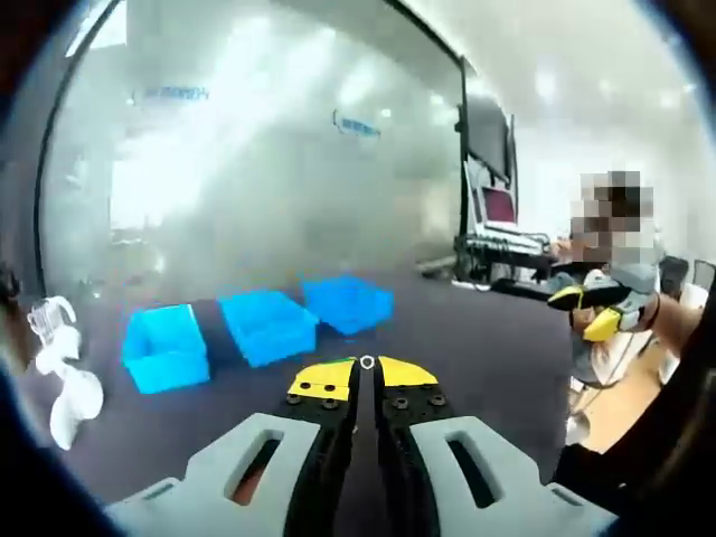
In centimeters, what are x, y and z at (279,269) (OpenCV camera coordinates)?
(-25.2, 2.9, 66.4)

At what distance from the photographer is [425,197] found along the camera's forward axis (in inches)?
44.61

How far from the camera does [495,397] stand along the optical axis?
216 mm

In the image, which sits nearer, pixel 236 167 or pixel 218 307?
pixel 218 307

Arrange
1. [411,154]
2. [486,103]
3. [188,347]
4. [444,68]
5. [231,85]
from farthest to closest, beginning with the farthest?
[444,68]
[411,154]
[486,103]
[231,85]
[188,347]

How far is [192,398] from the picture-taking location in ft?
0.608

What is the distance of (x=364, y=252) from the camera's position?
2.928ft

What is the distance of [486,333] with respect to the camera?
380 millimetres

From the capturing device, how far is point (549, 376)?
22.8 centimetres

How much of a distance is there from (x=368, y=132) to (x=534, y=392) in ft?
2.977

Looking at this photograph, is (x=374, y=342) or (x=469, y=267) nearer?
(x=374, y=342)

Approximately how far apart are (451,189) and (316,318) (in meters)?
1.247

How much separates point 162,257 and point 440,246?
1.271 metres

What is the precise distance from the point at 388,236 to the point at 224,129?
73.0cm

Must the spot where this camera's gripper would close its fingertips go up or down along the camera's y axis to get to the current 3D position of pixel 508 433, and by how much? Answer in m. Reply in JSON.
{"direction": "down", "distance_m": 0.125}

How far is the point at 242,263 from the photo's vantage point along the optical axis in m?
0.582

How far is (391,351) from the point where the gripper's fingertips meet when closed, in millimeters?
237

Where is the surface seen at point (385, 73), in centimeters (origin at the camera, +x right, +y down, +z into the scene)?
(8.8, -81.8, 81.1)

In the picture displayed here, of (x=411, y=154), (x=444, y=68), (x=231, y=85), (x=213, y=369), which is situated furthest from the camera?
(x=444, y=68)

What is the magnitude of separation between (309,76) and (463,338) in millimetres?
842

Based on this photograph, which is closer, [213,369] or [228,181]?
[213,369]

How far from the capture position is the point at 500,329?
391mm

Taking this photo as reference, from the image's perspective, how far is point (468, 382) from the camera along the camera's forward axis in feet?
0.836

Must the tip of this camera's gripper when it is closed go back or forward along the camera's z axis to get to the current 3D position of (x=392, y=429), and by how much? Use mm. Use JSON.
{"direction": "back", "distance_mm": 67}

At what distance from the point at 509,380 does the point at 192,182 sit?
0.736m

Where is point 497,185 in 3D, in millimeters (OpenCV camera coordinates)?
(870, -487, 1345)

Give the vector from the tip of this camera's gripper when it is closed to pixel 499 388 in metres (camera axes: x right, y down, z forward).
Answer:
(0.171, 0.113, 0.107)
